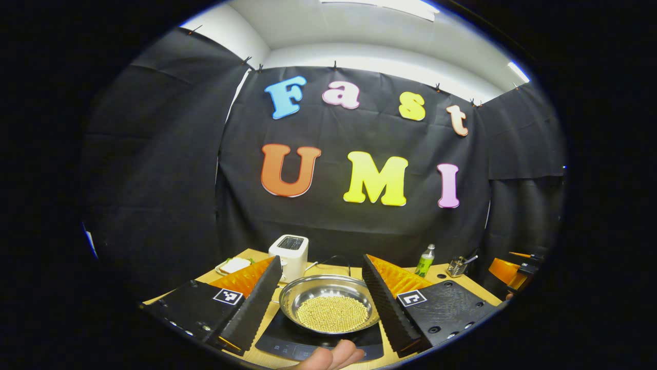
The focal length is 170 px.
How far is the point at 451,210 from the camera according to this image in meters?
0.72

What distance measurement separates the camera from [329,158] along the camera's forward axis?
82.0 centimetres

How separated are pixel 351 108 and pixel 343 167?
0.40m

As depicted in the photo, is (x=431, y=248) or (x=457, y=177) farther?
(x=457, y=177)

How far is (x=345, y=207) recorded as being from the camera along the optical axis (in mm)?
797

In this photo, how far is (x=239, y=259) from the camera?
1.644ft

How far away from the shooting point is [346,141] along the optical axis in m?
0.82

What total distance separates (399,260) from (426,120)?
0.94 m

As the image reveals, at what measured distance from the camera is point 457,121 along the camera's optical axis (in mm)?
747

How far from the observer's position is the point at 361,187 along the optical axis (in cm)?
80.4

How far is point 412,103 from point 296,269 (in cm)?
114.9

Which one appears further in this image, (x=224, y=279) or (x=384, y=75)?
(x=384, y=75)

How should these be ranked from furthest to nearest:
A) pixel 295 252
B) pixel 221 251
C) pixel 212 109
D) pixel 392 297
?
pixel 221 251 → pixel 212 109 → pixel 295 252 → pixel 392 297

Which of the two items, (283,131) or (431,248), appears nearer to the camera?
(431,248)

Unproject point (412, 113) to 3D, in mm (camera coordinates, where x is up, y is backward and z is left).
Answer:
(505, -798, -514)

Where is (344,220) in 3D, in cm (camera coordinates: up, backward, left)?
(-18.8, -79.2, -8.4)

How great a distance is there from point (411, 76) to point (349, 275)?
146.5cm

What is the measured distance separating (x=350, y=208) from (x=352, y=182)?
0.475 feet

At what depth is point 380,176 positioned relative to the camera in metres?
0.80

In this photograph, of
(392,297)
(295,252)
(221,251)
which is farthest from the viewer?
(221,251)

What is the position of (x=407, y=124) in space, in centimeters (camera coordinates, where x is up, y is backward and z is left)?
(41.2, -79.9, -46.1)

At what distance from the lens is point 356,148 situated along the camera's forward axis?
818 mm

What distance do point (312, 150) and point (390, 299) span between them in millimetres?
807
